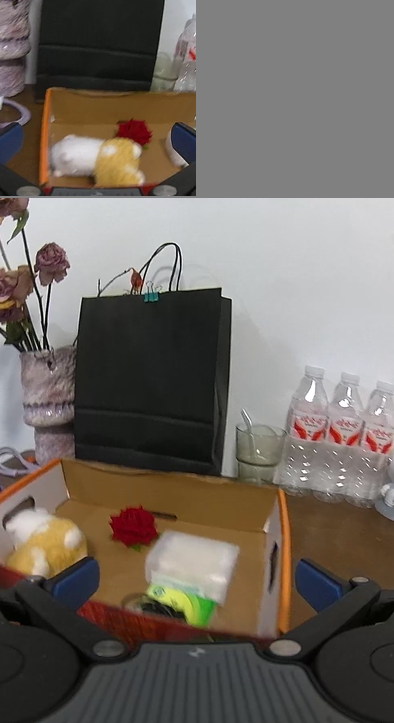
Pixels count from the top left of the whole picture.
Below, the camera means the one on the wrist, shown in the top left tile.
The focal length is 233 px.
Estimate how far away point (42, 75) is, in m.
0.484
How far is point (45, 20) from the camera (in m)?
0.452
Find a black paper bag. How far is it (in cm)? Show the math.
Location: (102, 26)
Edges: (39, 22), (159, 38)
Apparent size = √((159 - 39)² + (38 - 22)²) = 121 px
True size ≈ 25.1 cm
Depth = focal length × true size / apparent size = 233 × 25.1 / 121 = 48.3 cm
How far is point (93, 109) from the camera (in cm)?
42.7
